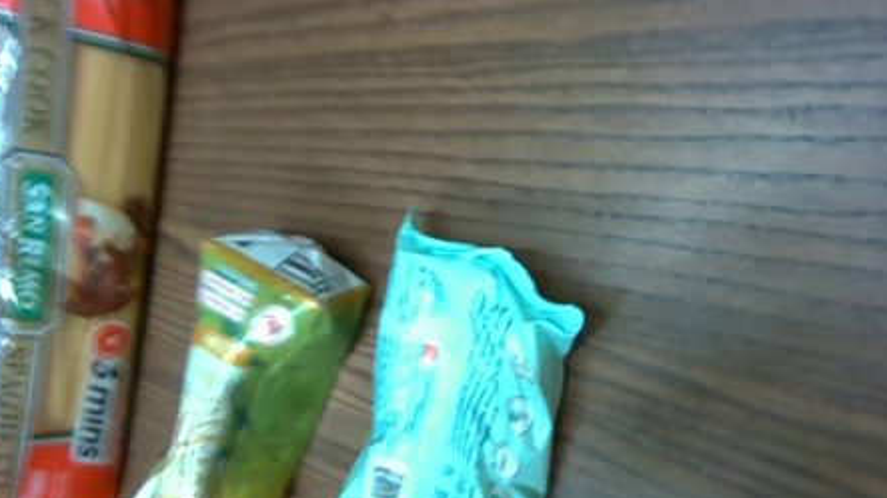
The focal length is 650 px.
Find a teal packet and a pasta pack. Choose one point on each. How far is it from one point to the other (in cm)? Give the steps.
Teal packet: pixel (447, 479), depth ~ 22.8 cm
Pasta pack: pixel (53, 67), depth ~ 26.4 cm
Gap across the image ~ 22.6 cm
Depth gap = 26.4 - 22.8 = 3.6 cm
Total distance = sqrt(gap across the image**2 + depth gap**2) = sqrt(22.6**2 + 3.6**2) = 22.9 cm
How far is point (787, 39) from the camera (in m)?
0.195
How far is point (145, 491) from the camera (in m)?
0.264
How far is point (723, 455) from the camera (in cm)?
21.2
